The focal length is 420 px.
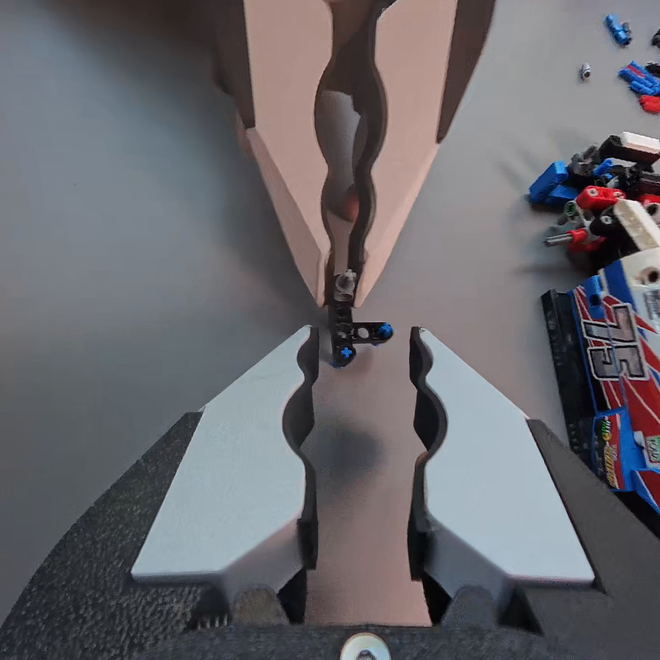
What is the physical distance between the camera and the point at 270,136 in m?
0.138

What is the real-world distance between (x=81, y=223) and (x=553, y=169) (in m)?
0.214

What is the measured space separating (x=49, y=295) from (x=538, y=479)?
16.9 centimetres

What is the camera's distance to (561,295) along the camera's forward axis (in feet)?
0.661

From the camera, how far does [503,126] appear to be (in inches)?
9.68

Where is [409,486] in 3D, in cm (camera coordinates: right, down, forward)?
(3.2, 6.3, 15.6)

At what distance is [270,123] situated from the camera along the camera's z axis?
13.7 cm

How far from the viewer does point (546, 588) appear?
5.5 cm

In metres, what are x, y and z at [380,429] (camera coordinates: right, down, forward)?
(0.021, 0.041, 0.164)

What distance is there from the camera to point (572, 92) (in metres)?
0.272

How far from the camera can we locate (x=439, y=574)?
69mm

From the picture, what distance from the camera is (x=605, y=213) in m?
0.197

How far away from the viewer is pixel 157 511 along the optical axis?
7.2cm

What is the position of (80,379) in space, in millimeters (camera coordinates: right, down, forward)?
(-85, 19, 152)
